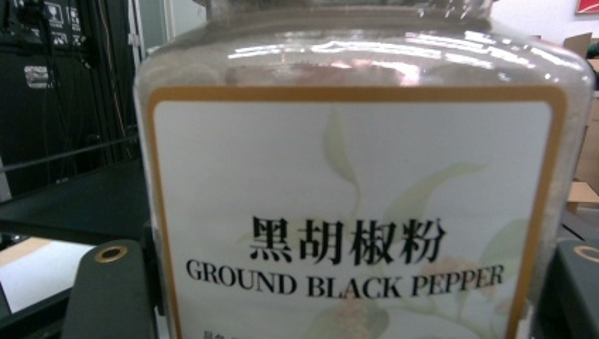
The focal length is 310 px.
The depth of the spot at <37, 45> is 97 centimeters.
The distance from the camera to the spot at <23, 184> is 160 centimeters.
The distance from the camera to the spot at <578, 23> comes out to 236 centimeters.
